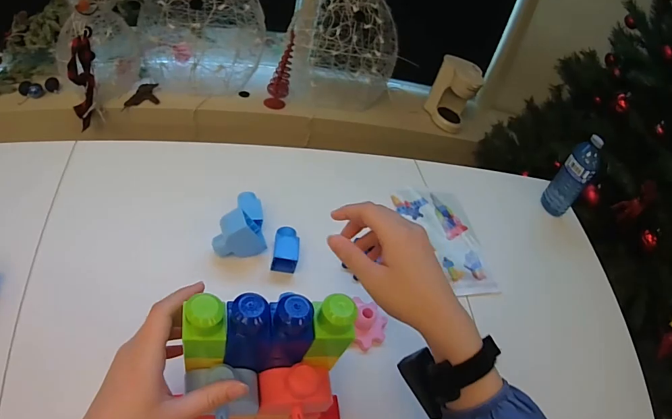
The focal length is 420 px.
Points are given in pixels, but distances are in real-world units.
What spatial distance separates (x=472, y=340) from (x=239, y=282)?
0.973ft

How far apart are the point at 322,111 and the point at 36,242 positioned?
3.605ft

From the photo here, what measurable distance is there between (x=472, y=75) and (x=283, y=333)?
4.654ft

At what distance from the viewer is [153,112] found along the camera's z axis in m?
1.228

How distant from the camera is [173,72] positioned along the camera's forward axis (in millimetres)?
1250

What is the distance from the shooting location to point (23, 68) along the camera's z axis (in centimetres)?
116.1

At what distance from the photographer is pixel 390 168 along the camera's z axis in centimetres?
69.5

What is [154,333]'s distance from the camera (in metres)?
0.257

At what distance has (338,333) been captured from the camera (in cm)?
30.0

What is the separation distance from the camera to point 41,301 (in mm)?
395

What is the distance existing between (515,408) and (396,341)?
0.678 feet

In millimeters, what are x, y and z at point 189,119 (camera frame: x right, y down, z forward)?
(-462, -296, 1257)

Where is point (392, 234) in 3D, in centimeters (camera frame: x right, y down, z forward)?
(4.7, 2.0, 34.7)

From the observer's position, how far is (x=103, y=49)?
1127 mm

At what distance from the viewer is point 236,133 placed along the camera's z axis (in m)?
1.323

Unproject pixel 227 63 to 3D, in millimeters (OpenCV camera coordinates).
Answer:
(-339, -487, 1274)
